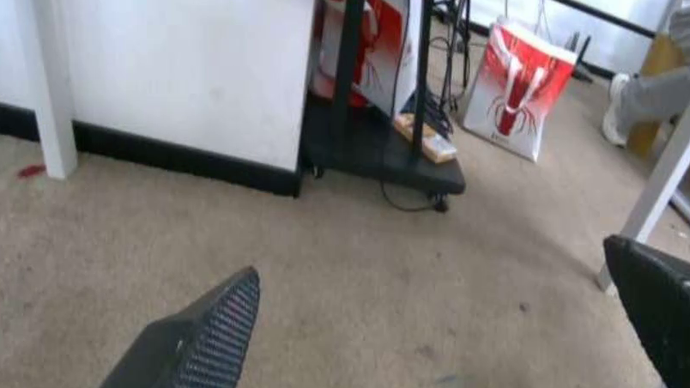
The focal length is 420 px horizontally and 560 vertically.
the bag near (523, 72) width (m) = 0.26
